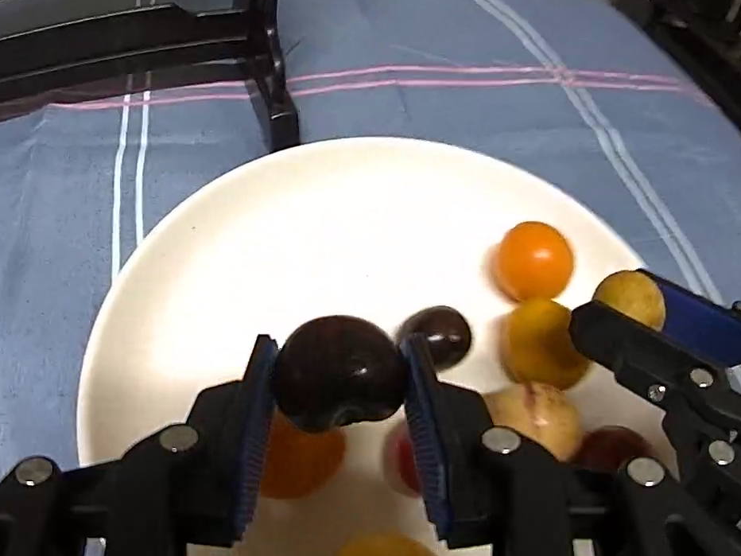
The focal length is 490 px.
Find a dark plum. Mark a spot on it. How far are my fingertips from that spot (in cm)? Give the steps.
Where the fingertips would meet: at (336, 351), depth ≈ 13.1 cm
Dark plum: at (339, 372), depth ≈ 10.4 cm
Forward = object depth - fingertip depth = 10.4 - 13.1 = -2.7 cm
Right of the fingertips ≈ 0.1 cm
Down from the fingertips ≈ -0.2 cm
Total distance = √(forward² + right² + down²) = √((-2.7)² + 0.1² + (-0.2)²) = 2.7 cm
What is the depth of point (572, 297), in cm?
22.1
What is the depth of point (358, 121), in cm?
28.8
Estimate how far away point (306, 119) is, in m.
0.29
